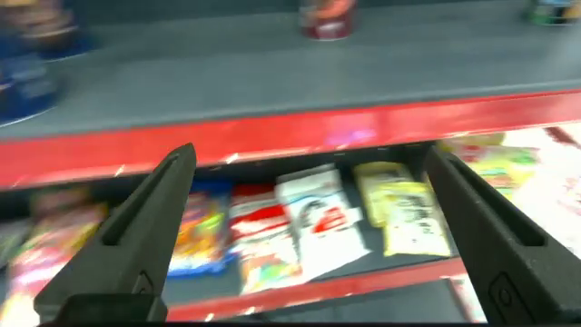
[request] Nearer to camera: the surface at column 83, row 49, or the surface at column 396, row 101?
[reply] surface at column 396, row 101
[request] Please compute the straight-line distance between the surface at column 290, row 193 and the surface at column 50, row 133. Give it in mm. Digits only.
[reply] 478
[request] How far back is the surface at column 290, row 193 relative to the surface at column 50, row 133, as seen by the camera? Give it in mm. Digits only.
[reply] 415
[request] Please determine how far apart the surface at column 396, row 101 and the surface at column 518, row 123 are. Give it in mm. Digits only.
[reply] 149
